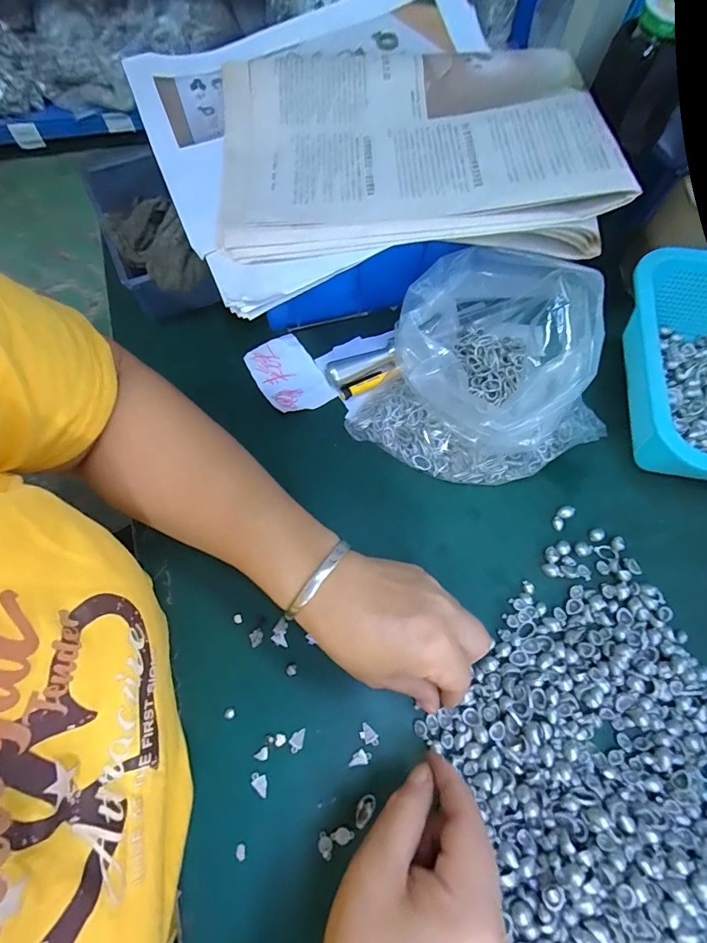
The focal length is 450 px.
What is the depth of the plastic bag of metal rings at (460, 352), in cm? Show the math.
Endpoints: (345, 427), (605, 427)
Actual size ≈ 19.4 cm
Size in the image = 605 - 345 = 260 px
Distance = focal length * actual size / size in the image = 450 * 19.4 / 260 = 33.6 cm
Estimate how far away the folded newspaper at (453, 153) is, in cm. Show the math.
Endpoints: (216, 233), (640, 185)
Actual size ≈ 31.2 cm
Size in the image = sqrt((640 - 216)^2 + (233 - 185)^2) = 427 px
Distance = focal length * actual size / size in the image = 450 * 31.2 / 427 = 32.9 cm
